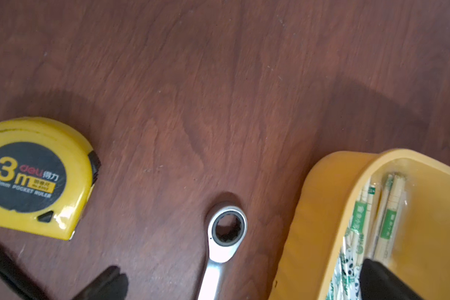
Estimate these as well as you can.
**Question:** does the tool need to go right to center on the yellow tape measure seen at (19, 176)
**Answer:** No.

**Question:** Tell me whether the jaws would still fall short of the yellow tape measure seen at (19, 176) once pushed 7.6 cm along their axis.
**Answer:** No.

